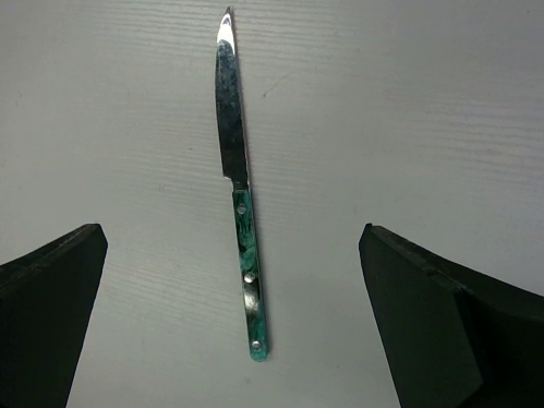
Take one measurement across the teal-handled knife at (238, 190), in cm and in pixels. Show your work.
True size ≈ 22.4 cm
Edge pixels: (220, 24), (257, 360)
Size in pixels = √((257 − 220)² + (360 − 24)²) = 338 px
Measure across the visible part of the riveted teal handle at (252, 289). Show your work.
True size ≈ 11.4 cm
Edge pixels: (241, 190), (260, 361)
Size in pixels = √((260 − 241)² + (361 − 190)²) = 172 px
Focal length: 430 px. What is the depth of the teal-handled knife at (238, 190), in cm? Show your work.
Depth = focal length × true size ÷ size in pixels = 430 × 22.4 ÷ 338 = 28.5 cm
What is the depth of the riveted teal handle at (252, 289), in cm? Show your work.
Depth = focal length × true size ÷ size in pixels = 430 × 11.4 ÷ 172 = 28.5 cm
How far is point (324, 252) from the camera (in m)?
0.272
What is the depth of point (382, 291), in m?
0.126
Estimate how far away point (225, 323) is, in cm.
29.7
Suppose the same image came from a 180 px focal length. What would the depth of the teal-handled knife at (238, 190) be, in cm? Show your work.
Depth = focal length × true size ÷ size in pixels = 180 × 22.4 ÷ 338 = 11.9 cm
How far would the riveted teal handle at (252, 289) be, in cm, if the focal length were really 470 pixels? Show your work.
Depth = focal length × true size ÷ size in pixels = 470 × 11.4 ÷ 172 = 31.2 cm
